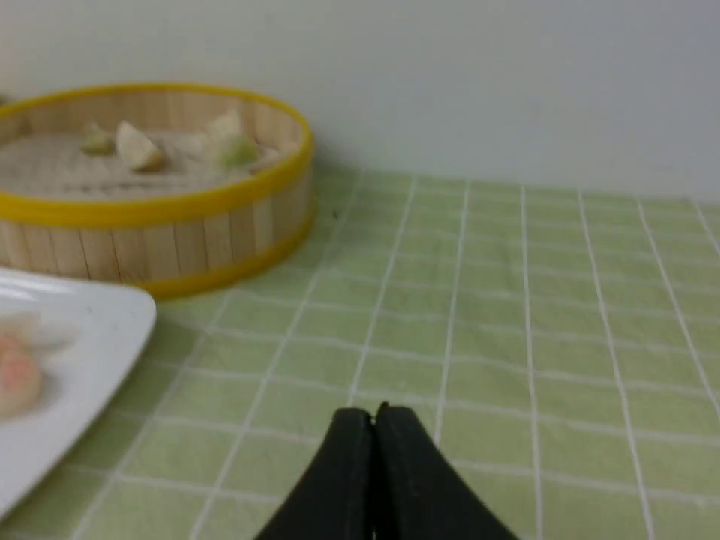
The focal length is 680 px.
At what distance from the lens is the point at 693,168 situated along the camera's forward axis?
583 mm

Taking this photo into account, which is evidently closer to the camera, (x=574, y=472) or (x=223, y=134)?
(x=574, y=472)

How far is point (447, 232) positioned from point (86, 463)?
0.314m

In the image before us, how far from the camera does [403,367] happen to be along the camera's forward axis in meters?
0.381

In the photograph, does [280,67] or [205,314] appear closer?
[205,314]

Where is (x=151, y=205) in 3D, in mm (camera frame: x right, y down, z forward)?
(-115, -36, 372)

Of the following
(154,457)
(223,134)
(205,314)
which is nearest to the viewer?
(154,457)

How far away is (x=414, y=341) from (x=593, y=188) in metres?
0.291

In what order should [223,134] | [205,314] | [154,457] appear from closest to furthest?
[154,457] → [205,314] → [223,134]

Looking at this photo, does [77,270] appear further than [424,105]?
No

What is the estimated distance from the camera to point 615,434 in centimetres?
34.7

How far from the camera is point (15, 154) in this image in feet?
1.653

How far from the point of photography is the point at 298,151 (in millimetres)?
447

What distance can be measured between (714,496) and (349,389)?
0.178 metres

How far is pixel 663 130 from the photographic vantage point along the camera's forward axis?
22.40 inches

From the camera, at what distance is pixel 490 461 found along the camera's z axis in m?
0.325

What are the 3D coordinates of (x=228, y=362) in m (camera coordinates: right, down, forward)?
(-0.072, 0.051, 0.371)

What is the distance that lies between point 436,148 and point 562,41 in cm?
13.1

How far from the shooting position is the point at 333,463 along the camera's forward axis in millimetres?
95

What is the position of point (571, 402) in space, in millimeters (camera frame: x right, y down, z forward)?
(112, 70, 365)

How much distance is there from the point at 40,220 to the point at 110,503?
0.553 feet

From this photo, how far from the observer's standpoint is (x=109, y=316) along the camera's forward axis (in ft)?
1.248

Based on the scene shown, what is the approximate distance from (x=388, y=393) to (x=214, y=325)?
11.3 cm
